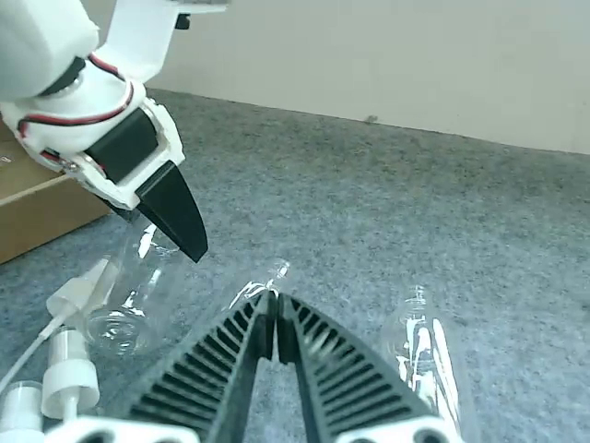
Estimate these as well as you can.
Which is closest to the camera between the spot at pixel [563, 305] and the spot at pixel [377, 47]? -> The spot at pixel [563, 305]
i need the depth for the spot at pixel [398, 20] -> 0.377 m
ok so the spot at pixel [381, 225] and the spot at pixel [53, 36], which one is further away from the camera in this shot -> The spot at pixel [381, 225]
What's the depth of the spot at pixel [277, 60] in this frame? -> 0.417 m
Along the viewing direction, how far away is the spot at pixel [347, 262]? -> 0.283 m
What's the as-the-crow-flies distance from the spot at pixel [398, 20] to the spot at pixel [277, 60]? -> 0.120 m
